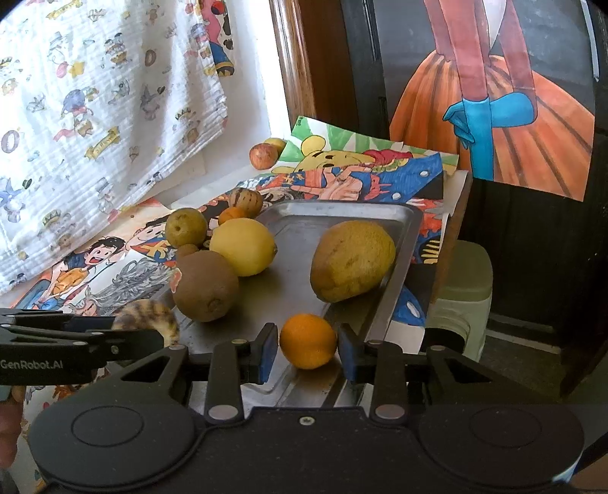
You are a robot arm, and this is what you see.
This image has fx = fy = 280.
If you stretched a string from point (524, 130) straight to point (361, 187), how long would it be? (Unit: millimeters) around 543 mm
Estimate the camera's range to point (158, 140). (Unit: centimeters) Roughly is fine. around 44 cm
